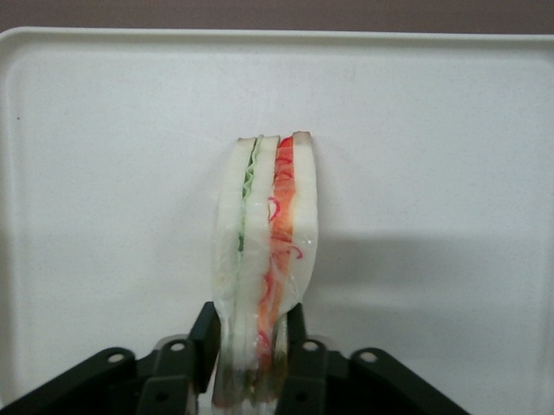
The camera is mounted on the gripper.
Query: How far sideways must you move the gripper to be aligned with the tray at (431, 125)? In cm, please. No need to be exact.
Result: right by 11cm
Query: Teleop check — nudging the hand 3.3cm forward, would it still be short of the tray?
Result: yes
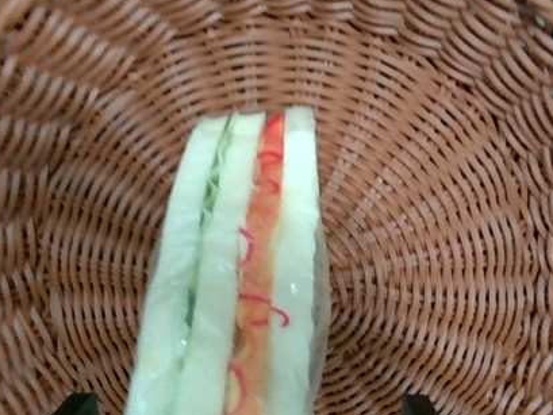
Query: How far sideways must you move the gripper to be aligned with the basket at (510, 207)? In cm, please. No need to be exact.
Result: right by 11cm
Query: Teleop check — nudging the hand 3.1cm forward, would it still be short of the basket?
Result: yes
